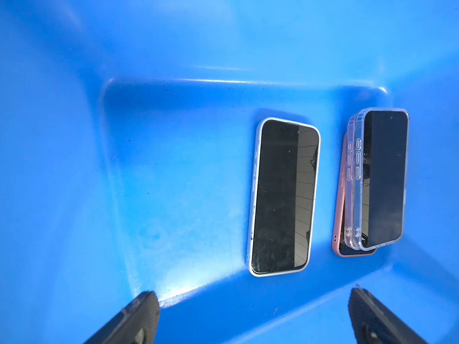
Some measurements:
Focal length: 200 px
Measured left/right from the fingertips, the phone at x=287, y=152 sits 44 mm right.
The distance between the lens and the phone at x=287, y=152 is 215 mm.
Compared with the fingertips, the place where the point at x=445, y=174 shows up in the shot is higher.
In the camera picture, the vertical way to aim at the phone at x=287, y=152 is up.
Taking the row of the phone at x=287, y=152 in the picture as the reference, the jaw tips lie below it.
